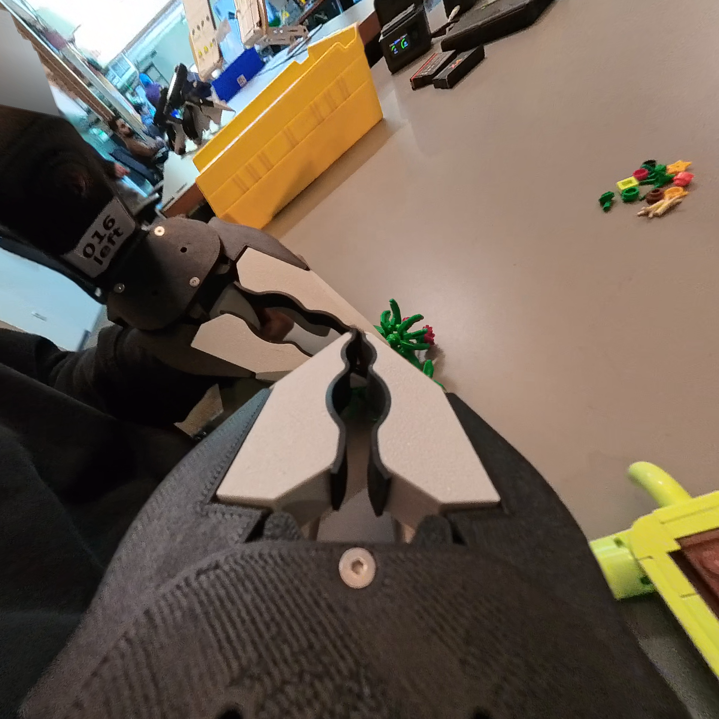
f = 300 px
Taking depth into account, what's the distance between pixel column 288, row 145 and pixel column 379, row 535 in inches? 19
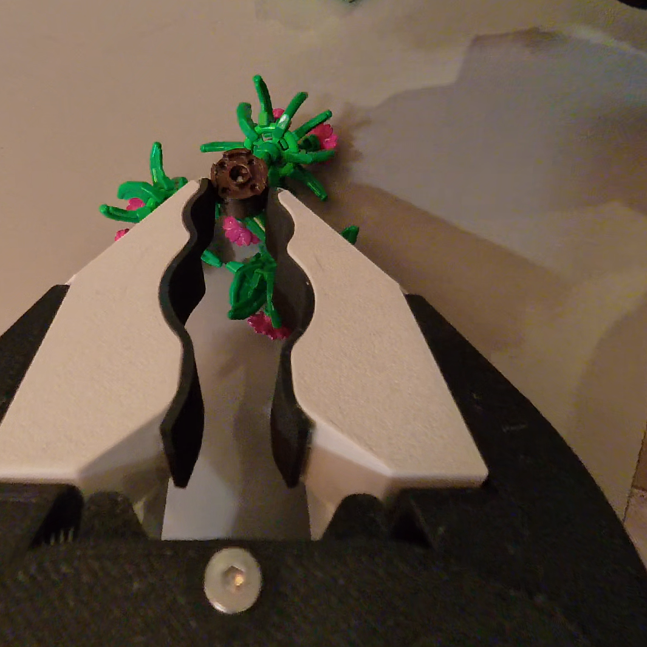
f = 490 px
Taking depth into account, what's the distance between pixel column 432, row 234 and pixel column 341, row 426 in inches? 5
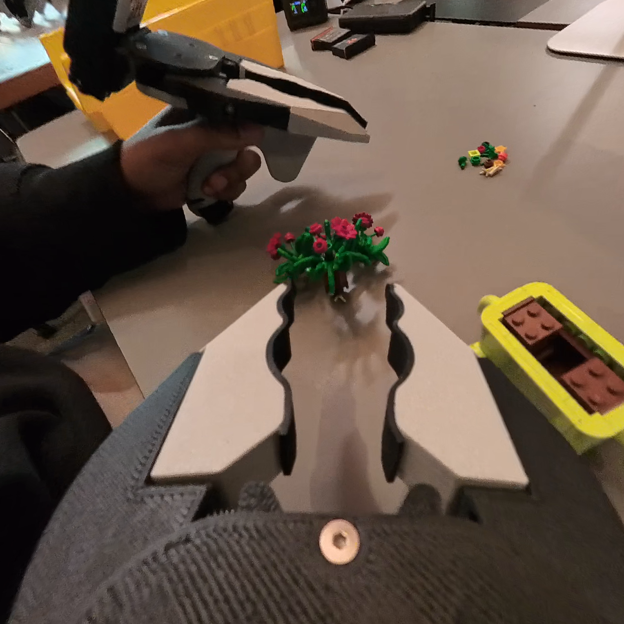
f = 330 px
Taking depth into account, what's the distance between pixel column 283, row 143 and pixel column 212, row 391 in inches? 8
